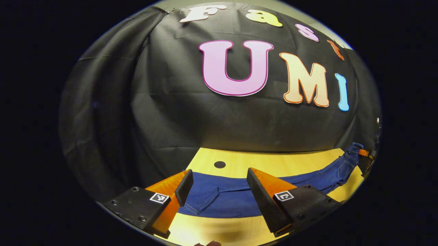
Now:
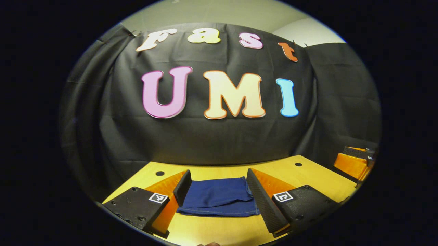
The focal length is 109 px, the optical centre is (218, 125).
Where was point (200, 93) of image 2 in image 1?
[277, 74]
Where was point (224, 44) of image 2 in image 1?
[287, 29]
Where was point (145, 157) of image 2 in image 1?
[194, 142]
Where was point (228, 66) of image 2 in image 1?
[297, 52]
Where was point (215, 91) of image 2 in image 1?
[293, 74]
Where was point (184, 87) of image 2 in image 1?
[266, 62]
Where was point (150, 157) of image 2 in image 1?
[201, 143]
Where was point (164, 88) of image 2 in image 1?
[235, 61]
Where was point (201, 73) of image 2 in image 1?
[276, 53]
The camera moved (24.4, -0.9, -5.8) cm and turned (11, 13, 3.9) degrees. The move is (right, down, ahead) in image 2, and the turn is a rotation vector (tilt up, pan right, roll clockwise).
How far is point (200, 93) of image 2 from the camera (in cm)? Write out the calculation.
In image 1: (277, 74)
Lens distortion: too large to triangulate
Depth by eye ≈ 52.1 cm
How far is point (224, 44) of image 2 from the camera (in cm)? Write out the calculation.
In image 1: (287, 29)
Lens distortion: too large to triangulate
Depth by eye ≈ 51.9 cm
